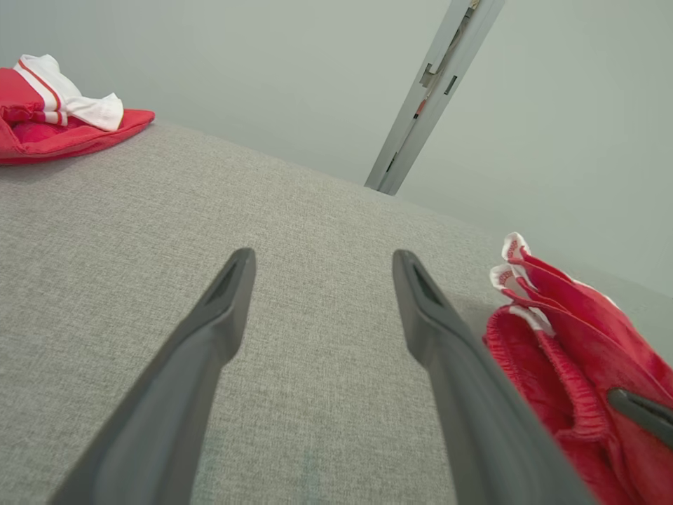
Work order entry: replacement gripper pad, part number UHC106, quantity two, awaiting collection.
<question>For this photo, is pixel [433, 171] or pixel [642, 487] closer to the camera? Tell me briefly.</question>
<answer>The nearer one is pixel [642, 487].</answer>
<question>Would the garment near [573, 351] be more than 30 centimeters from the camera in this shot?</question>
<answer>Nope.</answer>
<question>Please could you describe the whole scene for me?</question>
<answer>Two dark gripper fingers reach over a surface covered in grey woven fabric. Red cloth items with white parts lie at the upper left and on the right, where another dark tip is touching the cloth. Behind the surface is a plain pale wall or panel with a slanted metal strip.</answer>
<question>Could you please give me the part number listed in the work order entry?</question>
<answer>UHC106</answer>
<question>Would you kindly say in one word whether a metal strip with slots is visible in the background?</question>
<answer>Yes</answer>
<question>Please give distance of pixel [516, 342] from the garment near [573, 351]. Give it in cm. Tell me briefly.</question>
<answer>The distance is about 3.3 centimeters.</answer>
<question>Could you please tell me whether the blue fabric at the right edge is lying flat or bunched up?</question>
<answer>It's red, not blue, and bunched up.</answer>
